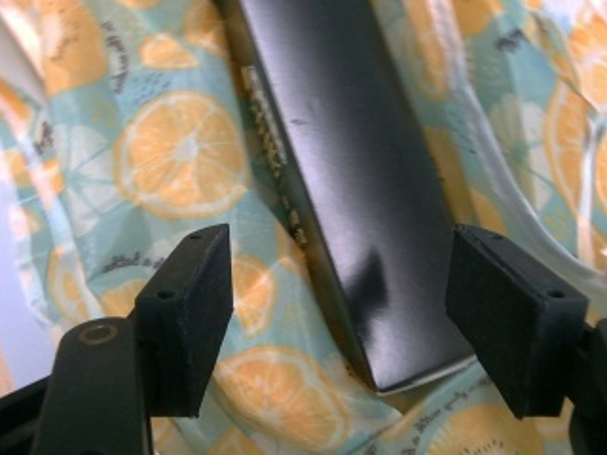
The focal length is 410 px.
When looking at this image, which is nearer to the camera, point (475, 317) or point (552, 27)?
point (475, 317)

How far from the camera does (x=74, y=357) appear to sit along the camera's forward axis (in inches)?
2.38

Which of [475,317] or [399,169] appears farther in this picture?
[399,169]

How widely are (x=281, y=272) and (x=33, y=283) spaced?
0.104 m

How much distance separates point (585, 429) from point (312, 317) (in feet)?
0.304

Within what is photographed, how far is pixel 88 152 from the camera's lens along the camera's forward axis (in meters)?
0.145

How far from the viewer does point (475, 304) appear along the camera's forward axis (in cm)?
8.8

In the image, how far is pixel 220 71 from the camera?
0.173 meters

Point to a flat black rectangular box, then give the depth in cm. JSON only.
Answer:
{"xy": [351, 162], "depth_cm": 14.3}

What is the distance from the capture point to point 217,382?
5.52 inches

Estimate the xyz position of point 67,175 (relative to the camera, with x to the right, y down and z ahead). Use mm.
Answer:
(-82, -18, 143)

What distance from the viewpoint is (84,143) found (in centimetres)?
14.5

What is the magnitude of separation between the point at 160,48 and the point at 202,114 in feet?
0.129

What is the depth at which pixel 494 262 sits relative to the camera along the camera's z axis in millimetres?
82

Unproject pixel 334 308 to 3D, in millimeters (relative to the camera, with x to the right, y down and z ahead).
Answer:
(11, 27, 140)

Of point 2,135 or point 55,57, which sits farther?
point 2,135

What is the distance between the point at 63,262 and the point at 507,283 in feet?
0.543

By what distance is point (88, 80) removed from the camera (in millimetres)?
152
